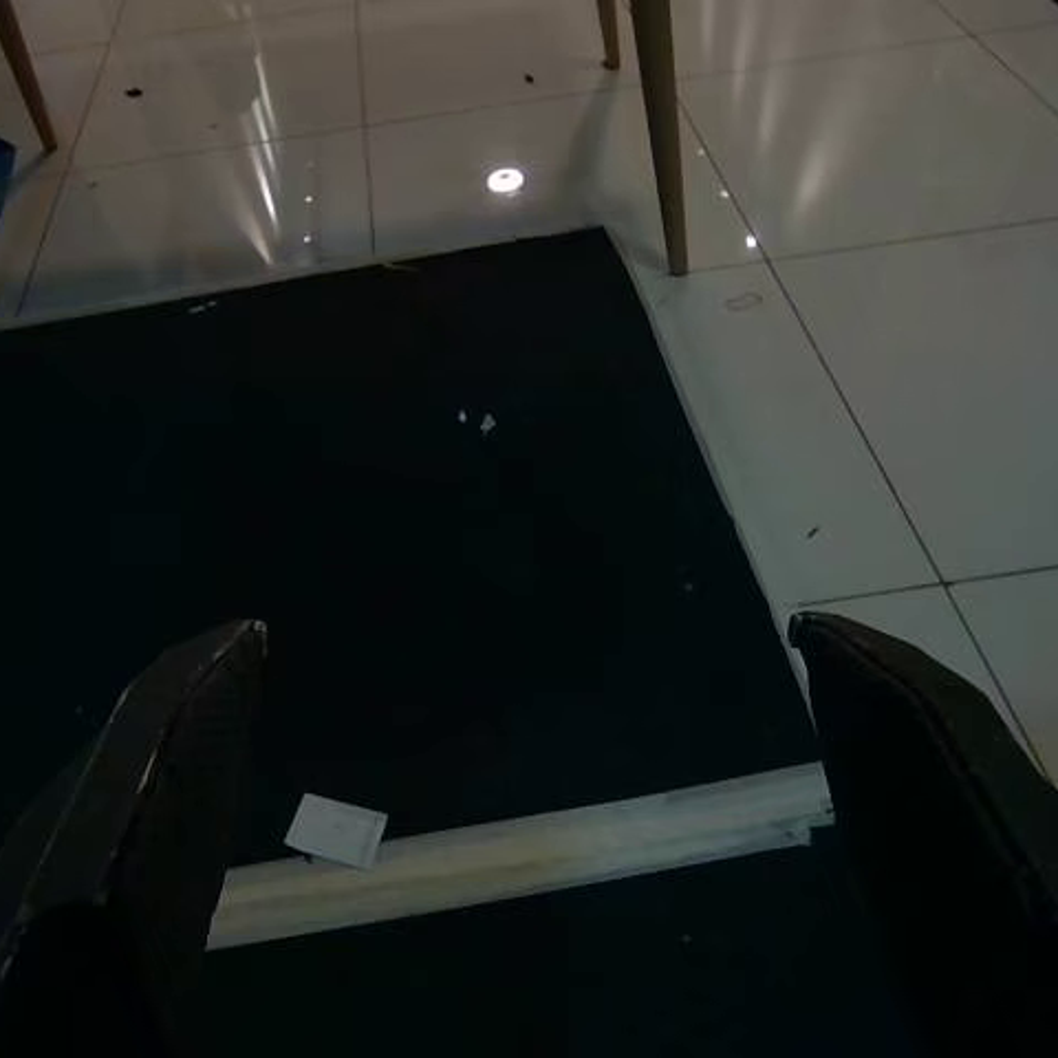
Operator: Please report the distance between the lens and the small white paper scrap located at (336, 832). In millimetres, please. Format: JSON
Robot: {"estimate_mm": 839}
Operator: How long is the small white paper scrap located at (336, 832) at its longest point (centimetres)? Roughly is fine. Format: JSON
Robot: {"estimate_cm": 9}
